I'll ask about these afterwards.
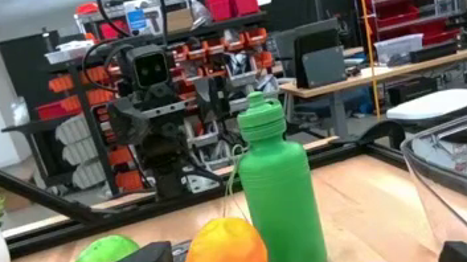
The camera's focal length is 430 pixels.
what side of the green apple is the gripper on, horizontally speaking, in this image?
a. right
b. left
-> a. right
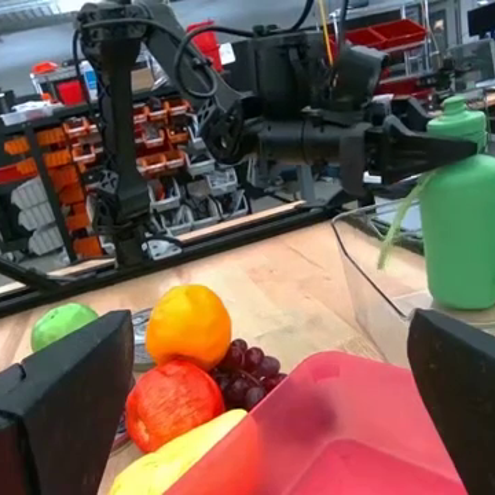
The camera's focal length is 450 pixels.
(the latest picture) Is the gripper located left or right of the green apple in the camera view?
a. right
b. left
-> a. right
